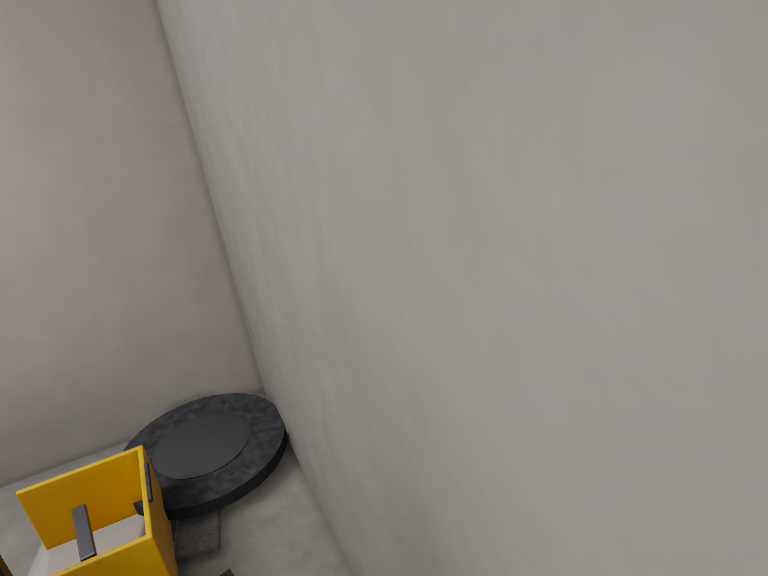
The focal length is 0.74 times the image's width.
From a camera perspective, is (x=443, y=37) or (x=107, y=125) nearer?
(x=443, y=37)

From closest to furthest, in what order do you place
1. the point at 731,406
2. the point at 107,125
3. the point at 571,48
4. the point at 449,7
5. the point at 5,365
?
1. the point at 731,406
2. the point at 571,48
3. the point at 449,7
4. the point at 107,125
5. the point at 5,365

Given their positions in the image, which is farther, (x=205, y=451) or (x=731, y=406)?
(x=205, y=451)

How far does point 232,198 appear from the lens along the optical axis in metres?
1.995

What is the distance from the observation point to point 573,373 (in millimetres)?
457

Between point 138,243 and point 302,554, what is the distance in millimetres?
1505

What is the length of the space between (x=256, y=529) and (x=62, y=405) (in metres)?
1.163

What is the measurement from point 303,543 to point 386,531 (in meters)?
1.037

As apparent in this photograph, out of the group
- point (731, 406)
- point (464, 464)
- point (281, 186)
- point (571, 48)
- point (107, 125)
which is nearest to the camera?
point (731, 406)

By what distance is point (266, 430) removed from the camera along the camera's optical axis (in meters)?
2.660

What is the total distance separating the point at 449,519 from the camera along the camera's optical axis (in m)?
0.857

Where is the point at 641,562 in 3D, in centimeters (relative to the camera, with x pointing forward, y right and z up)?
(44.9, 20.0, -21.3)

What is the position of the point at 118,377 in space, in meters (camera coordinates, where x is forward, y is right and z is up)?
(2.777, -1.275, -0.430)

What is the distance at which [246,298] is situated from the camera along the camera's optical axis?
2.565m

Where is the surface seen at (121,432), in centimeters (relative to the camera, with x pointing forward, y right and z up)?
(288.0, -130.8, -72.0)

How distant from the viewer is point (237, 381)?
3.050m

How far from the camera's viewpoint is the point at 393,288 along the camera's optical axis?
0.779 metres

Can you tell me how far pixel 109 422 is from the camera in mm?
2836

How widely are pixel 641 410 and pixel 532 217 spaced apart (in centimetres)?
15.9

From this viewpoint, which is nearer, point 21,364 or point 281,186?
point 281,186

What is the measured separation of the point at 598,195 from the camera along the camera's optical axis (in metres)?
0.373

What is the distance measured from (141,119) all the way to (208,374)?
1.276 meters

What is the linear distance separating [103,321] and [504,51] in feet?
8.692
